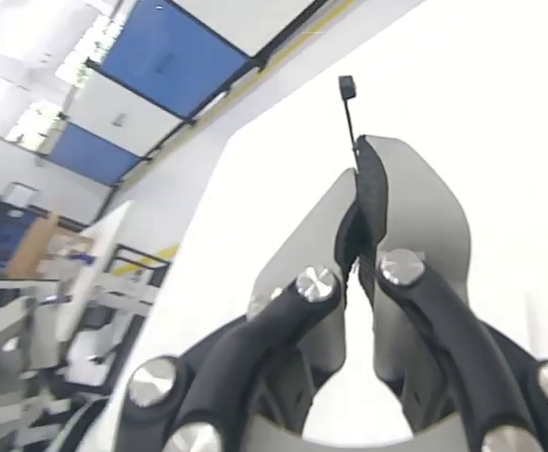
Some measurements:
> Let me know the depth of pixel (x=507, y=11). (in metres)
0.342 metres
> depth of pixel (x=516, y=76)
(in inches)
11.9 inches
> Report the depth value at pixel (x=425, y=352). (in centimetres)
7.9 centimetres
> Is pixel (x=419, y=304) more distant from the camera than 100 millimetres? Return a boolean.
False
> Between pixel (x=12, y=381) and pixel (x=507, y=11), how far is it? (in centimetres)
51.6 centimetres
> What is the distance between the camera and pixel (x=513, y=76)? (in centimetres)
30.5 centimetres
